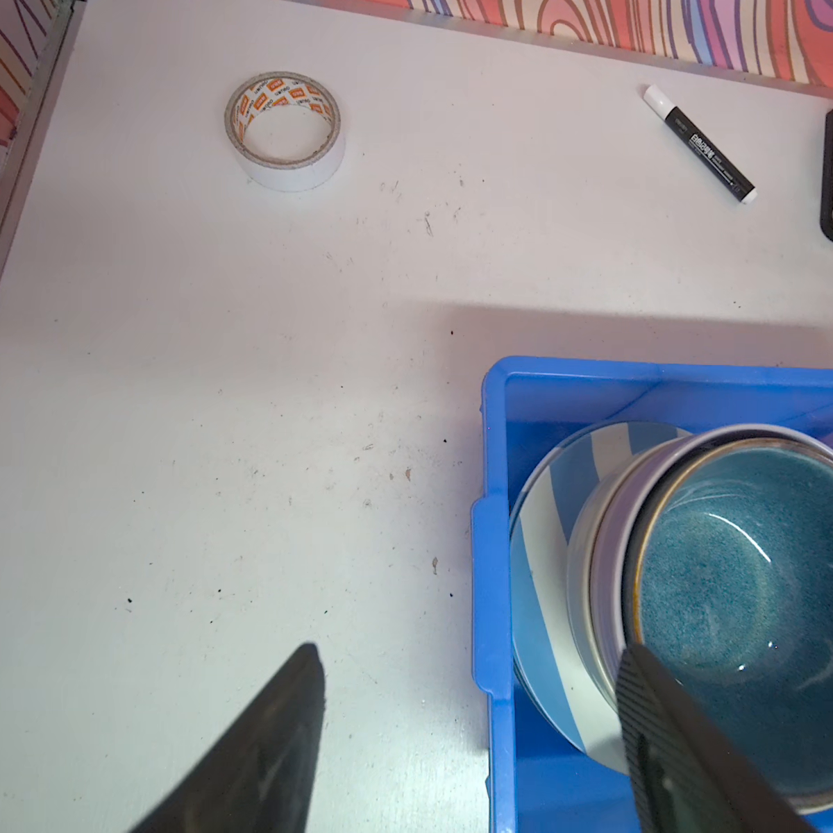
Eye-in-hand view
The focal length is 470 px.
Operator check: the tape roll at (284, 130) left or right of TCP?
Should be left.

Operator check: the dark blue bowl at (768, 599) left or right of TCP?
Should be right.

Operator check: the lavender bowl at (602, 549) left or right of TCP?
Should be right.

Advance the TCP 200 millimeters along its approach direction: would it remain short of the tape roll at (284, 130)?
Yes.

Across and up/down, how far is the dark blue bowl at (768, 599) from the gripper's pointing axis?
Go 16.7 centimeters right and 11.8 centimeters down.

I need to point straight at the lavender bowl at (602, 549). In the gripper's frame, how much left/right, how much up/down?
You'd move 6.1 centimeters right and 6.2 centimeters down.

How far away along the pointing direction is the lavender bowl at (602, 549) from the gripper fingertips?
About 10.2 centimeters.

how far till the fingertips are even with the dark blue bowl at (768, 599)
Estimated 12.4 centimeters.

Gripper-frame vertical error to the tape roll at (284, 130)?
Move the gripper 10.7 centimeters up.

